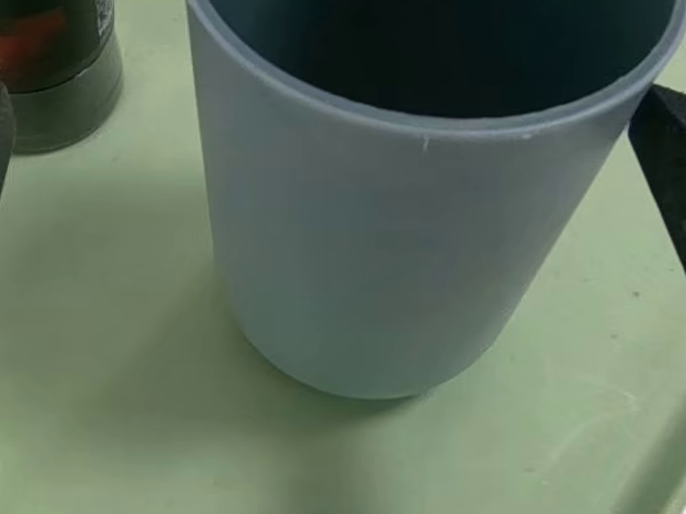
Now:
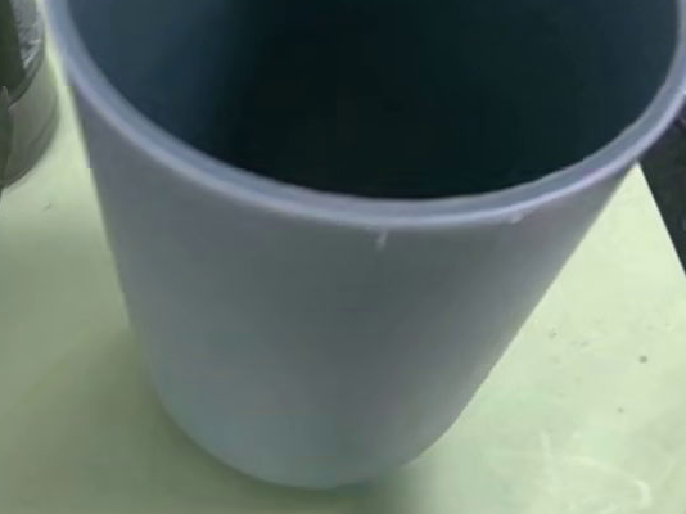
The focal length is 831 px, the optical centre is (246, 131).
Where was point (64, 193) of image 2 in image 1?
[132, 143]
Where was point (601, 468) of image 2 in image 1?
[596, 382]
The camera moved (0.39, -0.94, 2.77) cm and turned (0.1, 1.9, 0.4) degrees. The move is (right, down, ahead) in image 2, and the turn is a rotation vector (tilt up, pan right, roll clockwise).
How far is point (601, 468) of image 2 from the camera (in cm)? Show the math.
In image 1: (596, 382)
Lens distortion: small
Without the rotation = (596, 382) rotated by (-0.1, -1.9, -0.4) degrees = (566, 378)
Shift in y = 378 - 468 = -90 px
Pixels from centre = 378 - 131 = 247 px
Depth = (focal length * move down - pixels from centre * move ahead) / shift = (831 * (-0.94) - 247 * 2.77) / (-90) = (-781.14 - 684.19) / (-90) = -1465.33 / (-90) = 16.3 cm
